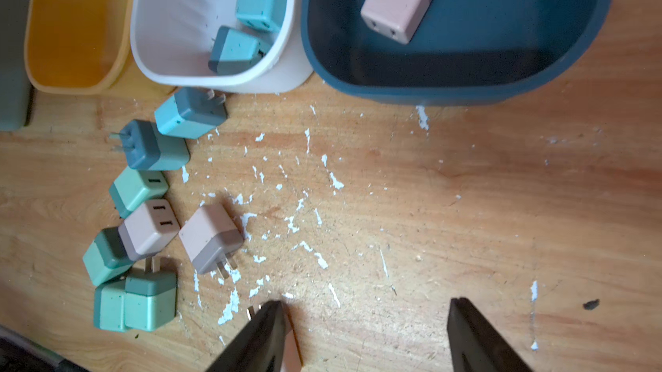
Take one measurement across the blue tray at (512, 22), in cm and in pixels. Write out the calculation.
Physical size ~ 16.0 cm
Opposite edges: (302, 19), (604, 19)
Apparent size = 604 - 302 = 302 px
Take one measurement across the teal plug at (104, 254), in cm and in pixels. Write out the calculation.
Physical size ~ 4.5 cm
Opposite edges: (96, 237), (115, 277)
Apparent size = sqrt((115 - 96)**2 + (277 - 237)**2) = 44 px
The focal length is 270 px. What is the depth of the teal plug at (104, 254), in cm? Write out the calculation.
Depth = focal length * physical size / apparent size = 270 * 4.5 / 44 = 27.6 cm
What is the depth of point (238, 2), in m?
0.24
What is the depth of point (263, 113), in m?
0.26
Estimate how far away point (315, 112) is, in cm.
24.0
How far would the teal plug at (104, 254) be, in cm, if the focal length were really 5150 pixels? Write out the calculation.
Depth = focal length * physical size / apparent size = 5150 * 4.5 / 44 = 526.7 cm
